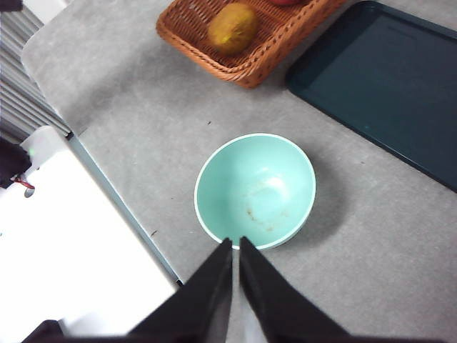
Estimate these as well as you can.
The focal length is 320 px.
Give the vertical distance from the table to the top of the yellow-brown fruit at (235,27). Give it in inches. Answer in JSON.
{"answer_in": 2.2}

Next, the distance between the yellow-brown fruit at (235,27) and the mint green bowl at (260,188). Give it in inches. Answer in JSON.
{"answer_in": 8.4}

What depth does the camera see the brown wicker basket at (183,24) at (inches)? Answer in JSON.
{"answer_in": 18.4}

